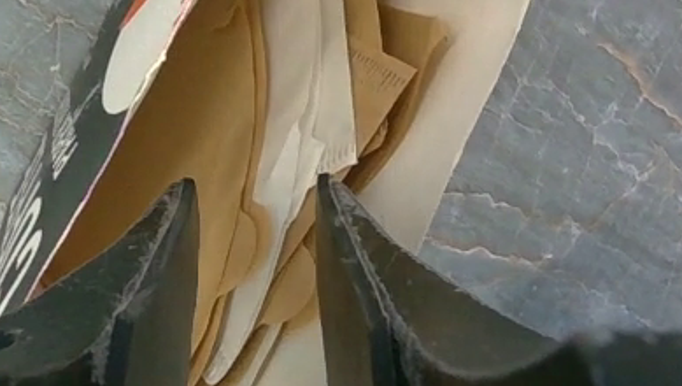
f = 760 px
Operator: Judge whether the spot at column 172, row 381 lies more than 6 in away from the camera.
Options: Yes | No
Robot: No
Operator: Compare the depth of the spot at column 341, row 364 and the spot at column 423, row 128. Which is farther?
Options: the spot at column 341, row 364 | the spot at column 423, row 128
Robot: the spot at column 423, row 128
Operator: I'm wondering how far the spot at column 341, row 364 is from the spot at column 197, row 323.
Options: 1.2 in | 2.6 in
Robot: 2.6 in
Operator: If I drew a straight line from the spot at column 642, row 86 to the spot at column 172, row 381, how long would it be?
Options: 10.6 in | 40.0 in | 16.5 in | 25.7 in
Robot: 10.6 in
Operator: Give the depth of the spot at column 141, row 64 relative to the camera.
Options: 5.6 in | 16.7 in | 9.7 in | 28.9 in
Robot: 5.6 in
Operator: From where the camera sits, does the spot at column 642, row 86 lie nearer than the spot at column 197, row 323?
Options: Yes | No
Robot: No
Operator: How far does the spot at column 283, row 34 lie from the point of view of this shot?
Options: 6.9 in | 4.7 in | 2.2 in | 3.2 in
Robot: 6.9 in
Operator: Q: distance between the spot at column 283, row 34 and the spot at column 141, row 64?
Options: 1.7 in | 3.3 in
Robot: 1.7 in
